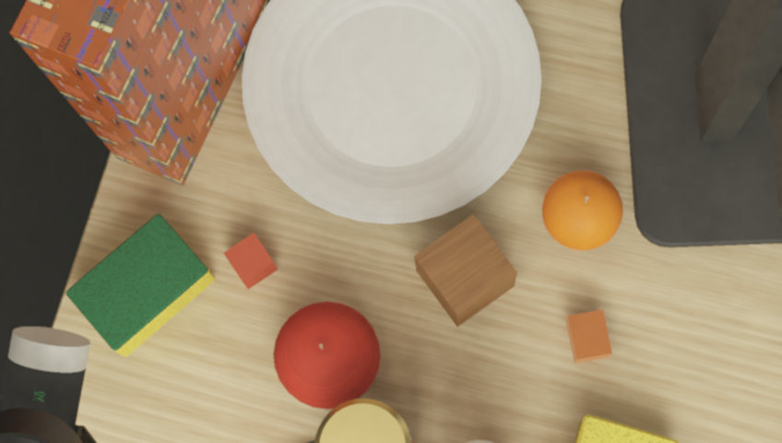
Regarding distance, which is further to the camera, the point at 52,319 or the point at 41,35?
the point at 52,319

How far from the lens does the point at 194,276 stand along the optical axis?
1.04m

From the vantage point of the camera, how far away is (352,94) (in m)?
1.10

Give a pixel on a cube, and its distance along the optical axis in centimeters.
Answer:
[465, 270], 101.5 centimeters

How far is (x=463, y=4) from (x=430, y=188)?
158 mm

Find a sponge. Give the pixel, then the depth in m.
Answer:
[140, 286], 1.041 m

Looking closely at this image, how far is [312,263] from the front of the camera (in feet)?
3.54

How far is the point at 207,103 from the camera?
1072 millimetres

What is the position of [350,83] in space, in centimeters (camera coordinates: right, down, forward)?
(-3.2, -11.1, 110.8)

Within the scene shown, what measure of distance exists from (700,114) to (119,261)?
464 millimetres

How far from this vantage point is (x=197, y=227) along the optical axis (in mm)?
1089

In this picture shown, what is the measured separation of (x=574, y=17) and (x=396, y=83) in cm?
15.6

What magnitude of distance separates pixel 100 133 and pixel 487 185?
298 mm

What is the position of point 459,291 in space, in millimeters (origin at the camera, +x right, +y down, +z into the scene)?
(51, 51, 1012)

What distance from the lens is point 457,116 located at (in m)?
1.10

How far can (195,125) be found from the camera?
106.5 cm

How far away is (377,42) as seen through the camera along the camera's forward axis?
1115 millimetres

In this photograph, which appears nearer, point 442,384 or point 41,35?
point 41,35
